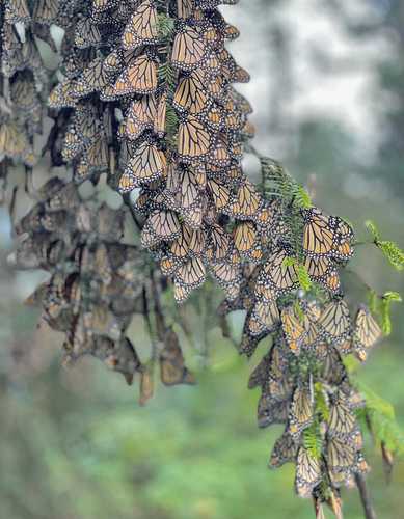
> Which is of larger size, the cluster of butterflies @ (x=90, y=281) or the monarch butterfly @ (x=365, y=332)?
cluster of butterflies
